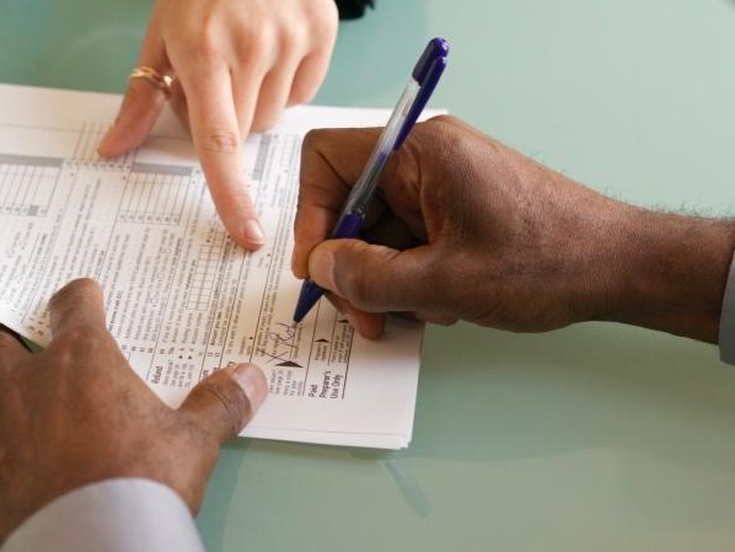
Input: How long is it, the blue ballpoint pen?
A. 40 cm B. 72 cm C. 13 cm D. 23 cm
Output: C
Input: Along whichever side is longest, how long is the pen clip?
A. 5 cm B. 2 cm C. 3 cm
Output: A
Input: What distance separates the tax form from the camera?
A. 400 cm B. 84 cm C. 184 cm
Output: B
